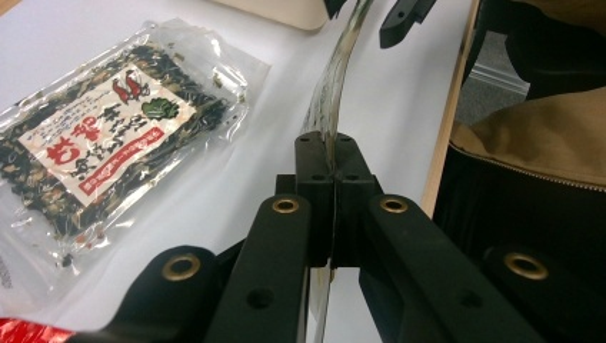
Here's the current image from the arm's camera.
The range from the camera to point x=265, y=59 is 341 millimetres.
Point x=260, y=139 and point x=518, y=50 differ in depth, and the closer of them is point x=260, y=139.
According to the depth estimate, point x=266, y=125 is 300 millimetres from the camera.
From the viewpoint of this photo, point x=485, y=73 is 1281 millimetres away.
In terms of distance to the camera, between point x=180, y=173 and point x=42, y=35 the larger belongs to point x=42, y=35.
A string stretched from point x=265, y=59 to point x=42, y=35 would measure 251 millimetres.
